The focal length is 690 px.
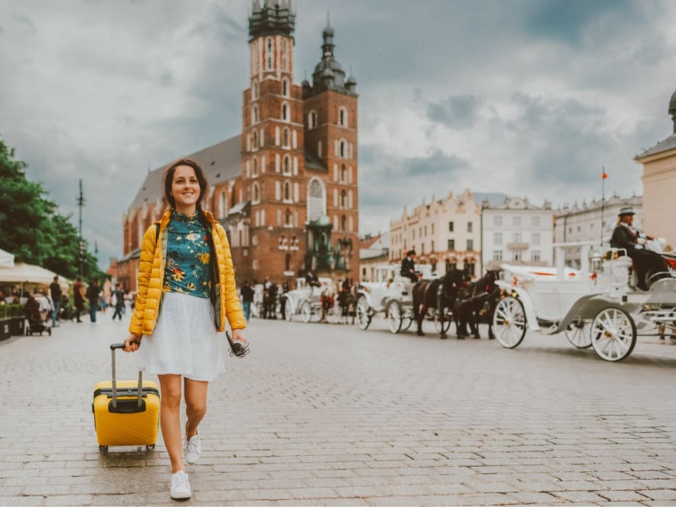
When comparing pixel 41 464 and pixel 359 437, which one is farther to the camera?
pixel 359 437

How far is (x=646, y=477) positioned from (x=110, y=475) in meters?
3.19

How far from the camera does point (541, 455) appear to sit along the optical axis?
4.68 meters

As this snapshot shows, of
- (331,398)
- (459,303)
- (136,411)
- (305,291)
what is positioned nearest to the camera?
(136,411)

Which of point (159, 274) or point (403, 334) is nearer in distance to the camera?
point (159, 274)

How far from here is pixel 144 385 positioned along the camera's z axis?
4.87m

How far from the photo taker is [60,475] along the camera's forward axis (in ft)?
13.2

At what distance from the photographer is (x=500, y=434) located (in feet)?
17.6

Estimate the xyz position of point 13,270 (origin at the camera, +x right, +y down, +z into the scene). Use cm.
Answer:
(-1138, 58, 2383)

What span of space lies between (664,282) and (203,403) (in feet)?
27.2

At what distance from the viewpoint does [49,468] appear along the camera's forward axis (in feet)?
13.7

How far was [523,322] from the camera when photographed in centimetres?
1327

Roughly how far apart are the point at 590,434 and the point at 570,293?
693 centimetres

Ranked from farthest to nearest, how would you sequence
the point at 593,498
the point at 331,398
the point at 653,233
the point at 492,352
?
1. the point at 653,233
2. the point at 492,352
3. the point at 331,398
4. the point at 593,498

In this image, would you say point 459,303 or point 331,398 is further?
point 459,303

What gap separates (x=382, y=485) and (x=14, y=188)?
25.6 metres

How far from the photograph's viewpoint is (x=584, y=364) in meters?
10.5

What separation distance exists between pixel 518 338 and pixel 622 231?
136 inches

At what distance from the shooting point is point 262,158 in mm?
79425

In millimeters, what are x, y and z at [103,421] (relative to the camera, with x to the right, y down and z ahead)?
(-1532, 1093, 4447)

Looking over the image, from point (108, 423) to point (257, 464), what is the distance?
40.0 inches

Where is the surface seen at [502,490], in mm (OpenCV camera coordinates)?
(909, 1314, 3811)

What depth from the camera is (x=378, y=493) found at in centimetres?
374
